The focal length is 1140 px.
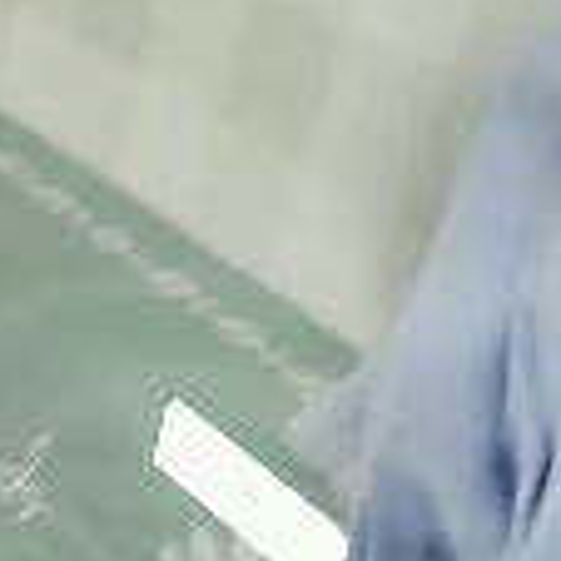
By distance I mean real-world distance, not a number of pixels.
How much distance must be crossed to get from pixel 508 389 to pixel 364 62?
0.098 m

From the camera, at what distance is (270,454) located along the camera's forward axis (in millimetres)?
352

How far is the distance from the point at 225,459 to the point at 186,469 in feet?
0.069

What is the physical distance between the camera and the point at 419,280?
305 millimetres

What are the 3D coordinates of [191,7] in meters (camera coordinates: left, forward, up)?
(0.028, 0.366, 0.085)

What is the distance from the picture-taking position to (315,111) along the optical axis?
0.330m

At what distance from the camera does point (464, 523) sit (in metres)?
0.297

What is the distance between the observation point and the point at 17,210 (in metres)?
0.448

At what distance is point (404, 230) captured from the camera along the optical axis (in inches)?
12.11

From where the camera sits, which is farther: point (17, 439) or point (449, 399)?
point (17, 439)

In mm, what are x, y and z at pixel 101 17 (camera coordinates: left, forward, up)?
(61, 400, 89)

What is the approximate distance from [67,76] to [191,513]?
0.533 ft

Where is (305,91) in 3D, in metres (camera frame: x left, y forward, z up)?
(-0.007, 0.332, 0.054)

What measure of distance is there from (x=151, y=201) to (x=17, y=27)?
101 millimetres

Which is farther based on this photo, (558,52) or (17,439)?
(17,439)

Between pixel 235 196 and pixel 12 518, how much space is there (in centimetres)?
19.4

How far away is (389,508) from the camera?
1.036 ft

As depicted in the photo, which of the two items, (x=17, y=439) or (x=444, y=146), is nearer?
(x=444, y=146)

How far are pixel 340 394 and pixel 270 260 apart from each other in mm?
48

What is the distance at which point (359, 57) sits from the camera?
1.036 feet

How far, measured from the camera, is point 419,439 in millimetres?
307
